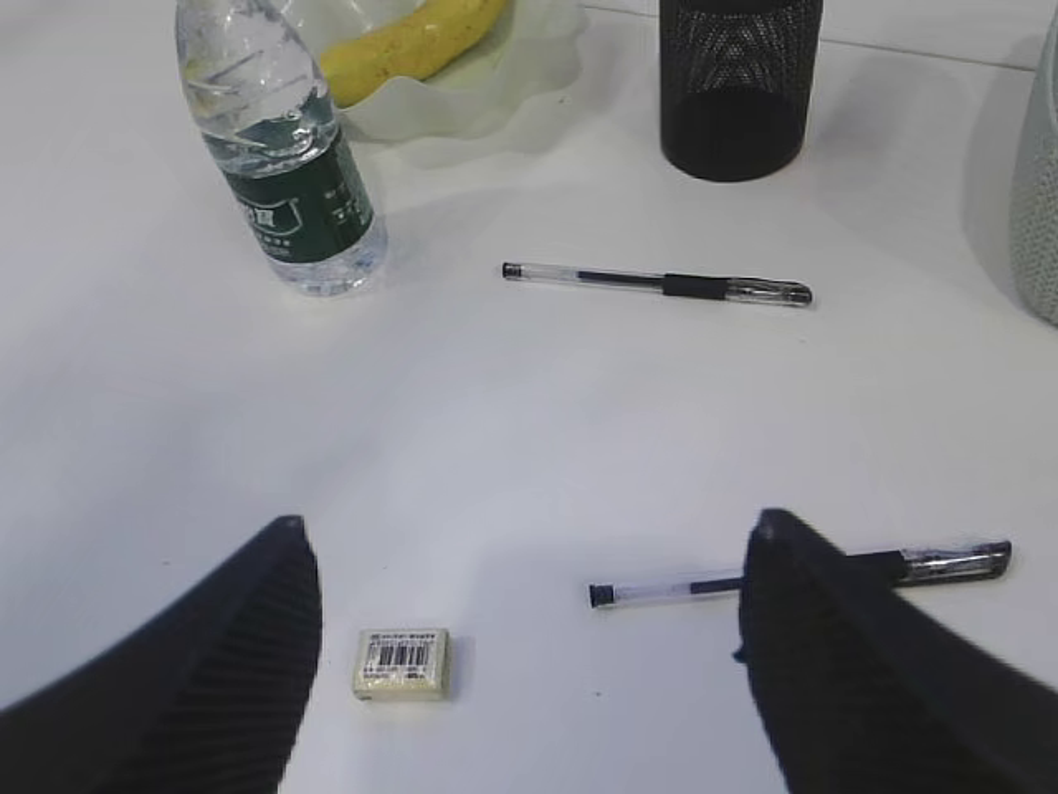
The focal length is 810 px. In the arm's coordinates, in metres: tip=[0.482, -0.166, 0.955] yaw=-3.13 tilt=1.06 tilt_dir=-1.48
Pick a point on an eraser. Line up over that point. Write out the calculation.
Eraser: pixel (404, 660)
Where the gripper would land: (598, 766)
Offset right in the picture ≈ -0.066 m
Offset up in the picture ≈ 0.035 m
Picture right, in the arm's axes = (cos(yaw), sin(yaw)) = (cos(-3.13), sin(-3.13)) = (-1.000, -0.012)
Picture up, in the arm's axes = (-sin(yaw), cos(yaw)) = (0.012, -1.000)
Move = offset right × picture right + offset up × picture up = -0.066 × (-1.000, -0.012) + 0.035 × (0.012, -1.000) = (0.066, -0.034) m
Goal = tip + move = (0.482, -0.166) + (0.066, -0.034) = (0.548, -0.200) m
Distance to move = √(0.066² + (-0.034)²) = 0.074 m
Lined up to begin with (within 0.02 m)? 0.074 ≥ 0.02, so no
